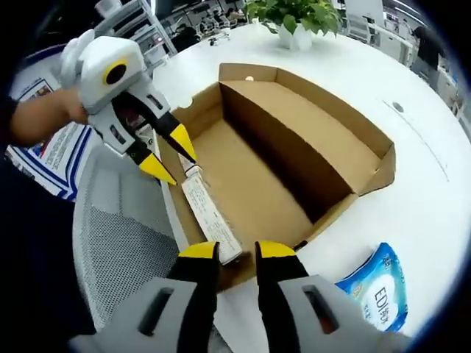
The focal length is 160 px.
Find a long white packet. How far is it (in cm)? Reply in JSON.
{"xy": [210, 220], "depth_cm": 16.5}
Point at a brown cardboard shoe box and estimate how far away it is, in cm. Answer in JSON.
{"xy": [309, 140], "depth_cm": 15.0}
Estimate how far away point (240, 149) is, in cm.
27.6
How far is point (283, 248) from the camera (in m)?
0.089
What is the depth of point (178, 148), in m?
0.175
